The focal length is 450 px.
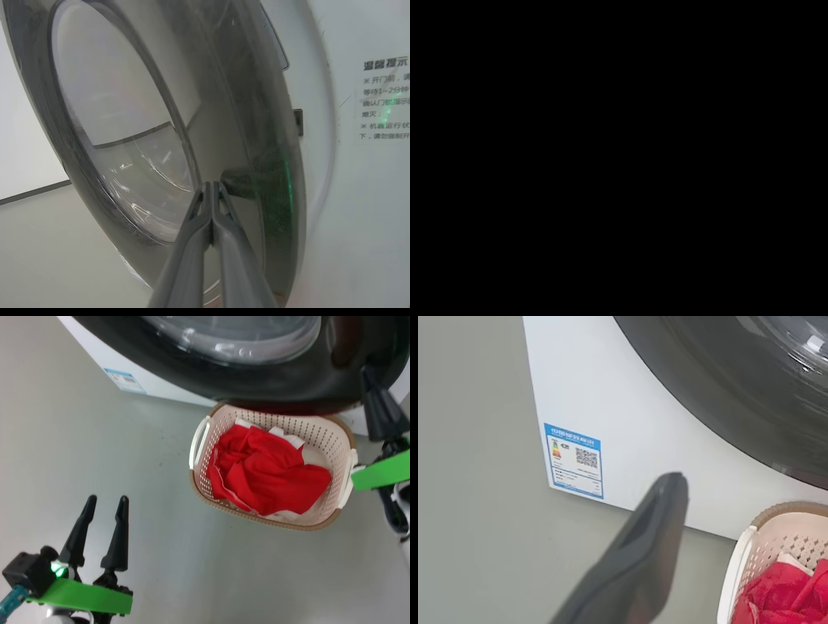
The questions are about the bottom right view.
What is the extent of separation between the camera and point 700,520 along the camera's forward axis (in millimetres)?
572

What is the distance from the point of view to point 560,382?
19.56 inches

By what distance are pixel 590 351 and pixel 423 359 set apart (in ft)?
1.39

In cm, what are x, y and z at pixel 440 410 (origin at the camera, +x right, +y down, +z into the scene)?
(-24.2, -8.5, 72.3)

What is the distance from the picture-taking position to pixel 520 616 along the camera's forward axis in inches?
21.01

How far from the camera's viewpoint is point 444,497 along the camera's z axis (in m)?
0.63

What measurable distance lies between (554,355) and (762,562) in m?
0.32

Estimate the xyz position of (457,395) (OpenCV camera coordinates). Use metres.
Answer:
(-0.228, -0.110, 0.743)

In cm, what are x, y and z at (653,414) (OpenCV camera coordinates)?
(3.2, -5.7, 47.6)

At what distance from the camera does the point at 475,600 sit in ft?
1.79

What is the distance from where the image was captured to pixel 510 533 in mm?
600

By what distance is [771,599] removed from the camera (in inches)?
18.98

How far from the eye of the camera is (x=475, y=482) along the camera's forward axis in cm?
64.7

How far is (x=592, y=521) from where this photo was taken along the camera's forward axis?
0.61 meters

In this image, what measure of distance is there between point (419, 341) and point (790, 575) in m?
0.67
